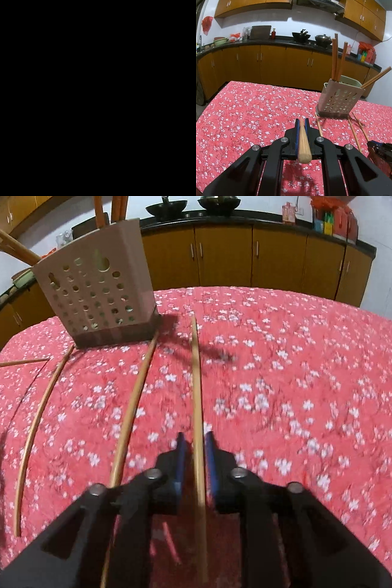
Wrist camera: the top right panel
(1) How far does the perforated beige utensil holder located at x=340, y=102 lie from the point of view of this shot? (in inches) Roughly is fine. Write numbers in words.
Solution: eleven inches
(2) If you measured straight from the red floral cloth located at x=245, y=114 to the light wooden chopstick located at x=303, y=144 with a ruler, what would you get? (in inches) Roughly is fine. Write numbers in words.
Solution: ten inches
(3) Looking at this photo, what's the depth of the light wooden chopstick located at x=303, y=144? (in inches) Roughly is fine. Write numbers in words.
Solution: three inches
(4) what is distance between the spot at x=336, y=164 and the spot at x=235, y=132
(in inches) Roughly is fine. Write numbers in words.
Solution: ten inches
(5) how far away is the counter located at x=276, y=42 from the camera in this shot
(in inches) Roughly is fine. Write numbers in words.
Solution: forty-six inches
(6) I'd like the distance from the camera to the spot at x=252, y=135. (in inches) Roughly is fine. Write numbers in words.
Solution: nine inches
